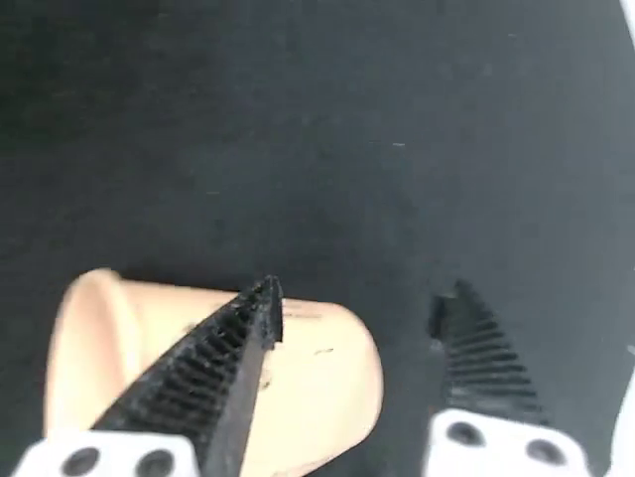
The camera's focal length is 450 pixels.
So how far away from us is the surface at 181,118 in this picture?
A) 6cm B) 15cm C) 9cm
B) 15cm
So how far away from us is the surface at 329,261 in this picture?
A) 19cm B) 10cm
A) 19cm
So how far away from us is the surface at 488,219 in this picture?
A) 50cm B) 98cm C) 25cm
C) 25cm
